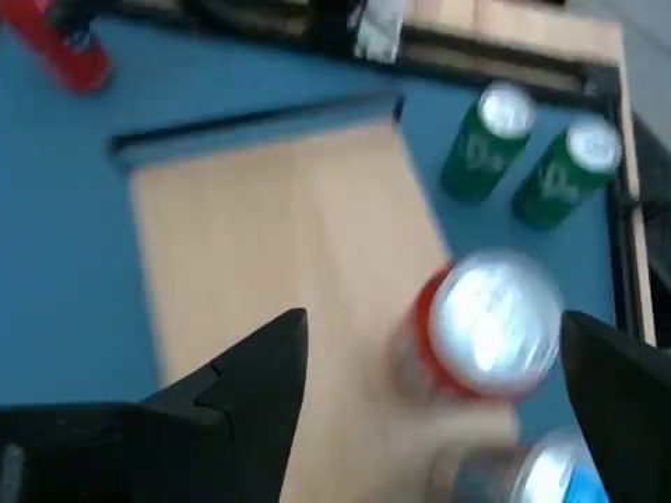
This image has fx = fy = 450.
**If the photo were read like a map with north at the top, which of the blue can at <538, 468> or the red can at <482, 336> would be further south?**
the blue can

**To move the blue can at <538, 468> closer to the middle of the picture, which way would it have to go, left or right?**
left

